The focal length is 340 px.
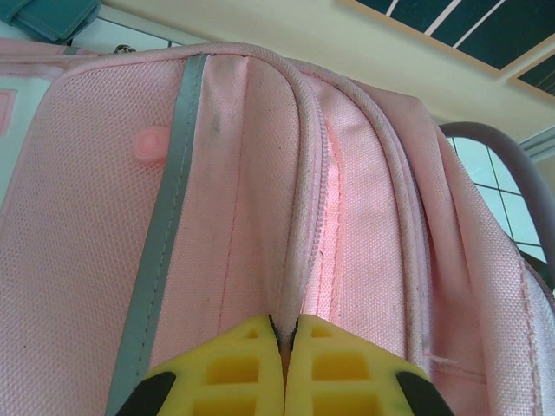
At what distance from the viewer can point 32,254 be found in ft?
0.45

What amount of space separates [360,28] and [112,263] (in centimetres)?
45.0

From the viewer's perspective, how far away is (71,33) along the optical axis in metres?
0.35

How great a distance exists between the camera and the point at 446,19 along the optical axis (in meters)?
0.45

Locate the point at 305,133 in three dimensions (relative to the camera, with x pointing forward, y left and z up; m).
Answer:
(0.113, -0.010, 0.025)

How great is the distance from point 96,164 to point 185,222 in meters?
0.05

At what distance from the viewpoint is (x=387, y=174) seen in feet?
0.45

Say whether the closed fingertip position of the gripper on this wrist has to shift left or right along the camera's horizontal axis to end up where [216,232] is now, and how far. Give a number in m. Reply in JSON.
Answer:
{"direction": "left", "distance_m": 0.024}

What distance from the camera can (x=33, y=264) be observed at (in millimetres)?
136

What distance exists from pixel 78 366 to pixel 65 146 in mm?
91

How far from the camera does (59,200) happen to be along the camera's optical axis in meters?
0.14

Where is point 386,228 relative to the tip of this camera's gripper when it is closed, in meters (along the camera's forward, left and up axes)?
(0.035, -0.040, 0.027)

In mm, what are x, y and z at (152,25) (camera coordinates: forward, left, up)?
(414, 151, 225)

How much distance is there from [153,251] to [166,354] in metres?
0.04

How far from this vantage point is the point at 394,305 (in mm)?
121

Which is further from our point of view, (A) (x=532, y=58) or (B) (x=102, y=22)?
(A) (x=532, y=58)

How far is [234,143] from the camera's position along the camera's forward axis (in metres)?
0.14

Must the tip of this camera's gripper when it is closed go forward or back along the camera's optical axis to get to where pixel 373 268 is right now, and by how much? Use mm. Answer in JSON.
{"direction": "forward", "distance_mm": 30}

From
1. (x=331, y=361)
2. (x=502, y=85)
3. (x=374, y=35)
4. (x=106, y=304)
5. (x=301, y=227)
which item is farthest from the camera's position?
(x=502, y=85)

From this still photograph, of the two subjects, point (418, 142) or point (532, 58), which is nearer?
point (418, 142)

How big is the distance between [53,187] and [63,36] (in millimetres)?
288

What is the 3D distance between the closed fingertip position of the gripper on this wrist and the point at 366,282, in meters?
0.04

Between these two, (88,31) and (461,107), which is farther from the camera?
(461,107)

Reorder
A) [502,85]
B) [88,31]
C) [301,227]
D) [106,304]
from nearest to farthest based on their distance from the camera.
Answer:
[301,227] → [106,304] → [88,31] → [502,85]

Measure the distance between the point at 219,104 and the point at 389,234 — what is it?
86 mm

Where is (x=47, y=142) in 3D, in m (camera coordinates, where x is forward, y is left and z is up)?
(0.149, 0.100, 0.030)

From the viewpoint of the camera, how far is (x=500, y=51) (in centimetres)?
50.3
